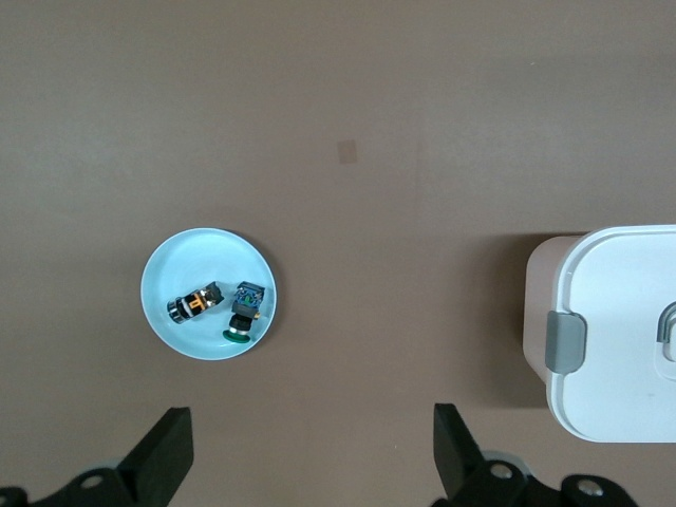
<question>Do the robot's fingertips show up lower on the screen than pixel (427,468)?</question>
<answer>No.</answer>
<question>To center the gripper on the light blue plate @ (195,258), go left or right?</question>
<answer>Going by the photo, left.</answer>
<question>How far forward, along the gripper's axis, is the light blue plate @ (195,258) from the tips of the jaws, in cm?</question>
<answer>Still 40.1 cm.</answer>
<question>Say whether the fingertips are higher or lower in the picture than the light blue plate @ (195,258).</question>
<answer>The fingertips are lower in the picture.</answer>
